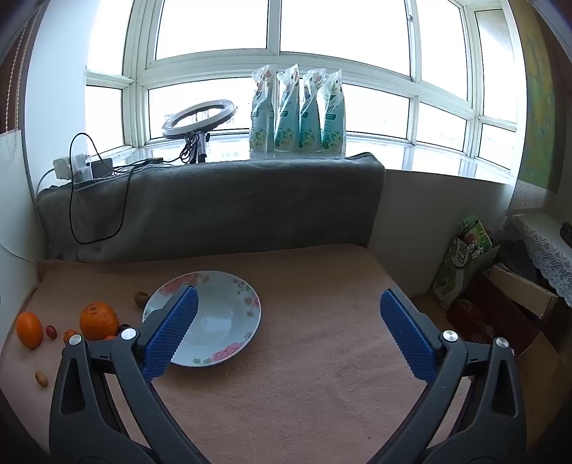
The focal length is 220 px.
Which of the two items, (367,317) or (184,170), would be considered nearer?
(367,317)

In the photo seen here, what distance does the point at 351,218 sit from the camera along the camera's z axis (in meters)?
0.435

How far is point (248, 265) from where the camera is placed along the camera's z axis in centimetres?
40.3

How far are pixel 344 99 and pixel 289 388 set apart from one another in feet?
1.914

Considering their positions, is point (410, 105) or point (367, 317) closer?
point (367, 317)

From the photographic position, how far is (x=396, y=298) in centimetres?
8.9

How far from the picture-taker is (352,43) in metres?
0.876

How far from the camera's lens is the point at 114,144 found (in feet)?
2.506

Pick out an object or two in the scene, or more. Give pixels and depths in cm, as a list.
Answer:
- pouches (294,114): 48.2 cm
- flowered plate (246,303): 30.5 cm

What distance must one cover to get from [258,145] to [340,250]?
0.314 metres

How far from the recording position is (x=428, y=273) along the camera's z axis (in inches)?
23.90

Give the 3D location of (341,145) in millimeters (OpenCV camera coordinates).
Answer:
(138, -205, 528)

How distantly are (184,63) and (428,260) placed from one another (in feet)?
4.266

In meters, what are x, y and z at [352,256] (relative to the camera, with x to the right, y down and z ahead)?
(0.132, 0.063, 0.435)

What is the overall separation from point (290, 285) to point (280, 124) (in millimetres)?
377

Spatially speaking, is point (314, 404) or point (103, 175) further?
point (103, 175)

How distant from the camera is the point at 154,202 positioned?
0.329 metres

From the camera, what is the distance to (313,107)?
1.591 ft
